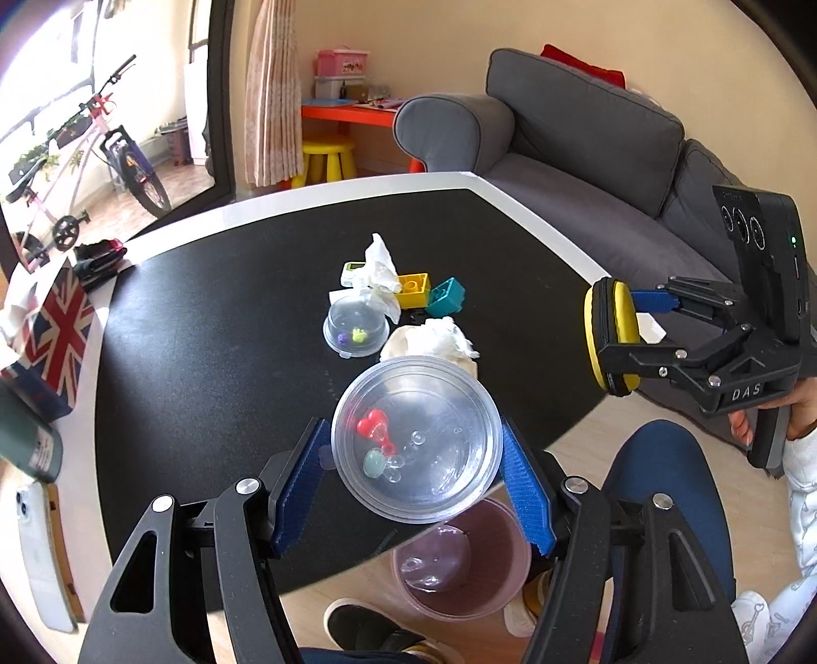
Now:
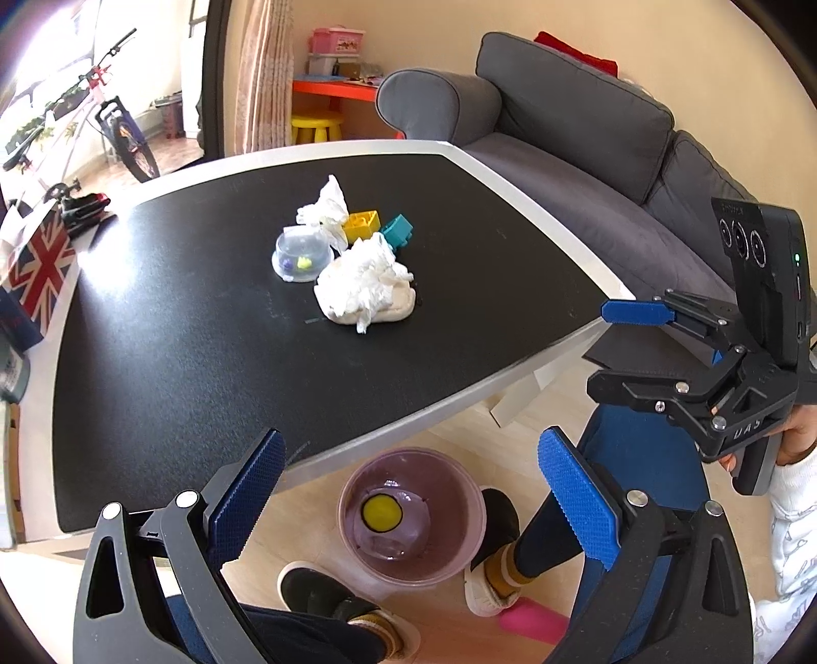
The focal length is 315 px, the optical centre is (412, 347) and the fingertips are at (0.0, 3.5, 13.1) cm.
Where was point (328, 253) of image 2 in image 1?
[383, 325]
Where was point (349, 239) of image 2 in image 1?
[402, 306]
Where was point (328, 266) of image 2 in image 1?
[387, 341]
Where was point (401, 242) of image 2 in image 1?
[456, 309]
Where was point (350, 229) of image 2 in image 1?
[402, 296]
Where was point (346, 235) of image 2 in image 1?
[398, 302]
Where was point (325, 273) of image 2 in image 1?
[387, 351]
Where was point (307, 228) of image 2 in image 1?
[356, 293]
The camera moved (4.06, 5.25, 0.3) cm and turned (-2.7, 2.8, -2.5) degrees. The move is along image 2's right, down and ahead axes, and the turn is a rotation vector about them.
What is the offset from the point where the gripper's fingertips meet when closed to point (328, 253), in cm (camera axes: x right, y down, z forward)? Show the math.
Match in image 1: (383, 325)
Lens distortion: too large to triangulate
Depth ~ 28.7 cm
Right of the camera ~ -8.2 cm
Down from the camera ~ -9.0 cm
From the fingertips = (right, down, depth) - fingertips = (-8.2, -9.0, 28.7) - (0.0, 3.5, 13.1) = (-8.2, -12.5, 15.6) cm
Between the fingers? no
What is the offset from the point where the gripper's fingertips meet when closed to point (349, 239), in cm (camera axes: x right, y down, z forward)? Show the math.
Match in image 1: (402, 306)
Lens distortion: too large to triangulate
Depth ~ 30.2 cm
Right of the camera ~ -6.4 cm
Down from the camera ~ -10.9 cm
From the fingertips = (right, down, depth) - fingertips = (-6.4, -10.9, 30.2) - (0.0, 3.5, 13.1) = (-6.4, -14.4, 17.1) cm
Between the fingers? no
